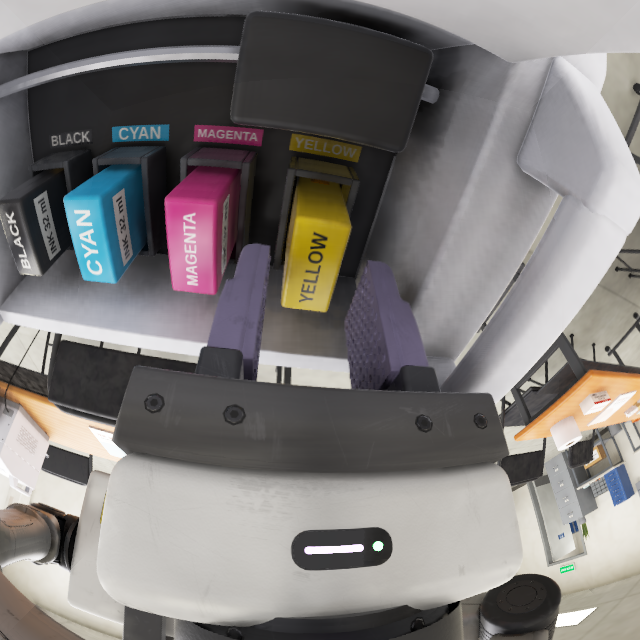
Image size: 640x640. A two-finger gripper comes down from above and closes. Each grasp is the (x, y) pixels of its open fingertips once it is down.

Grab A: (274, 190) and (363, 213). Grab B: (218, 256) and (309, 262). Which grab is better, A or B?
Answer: A

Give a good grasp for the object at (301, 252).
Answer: [[268, 227], [355, 240]]

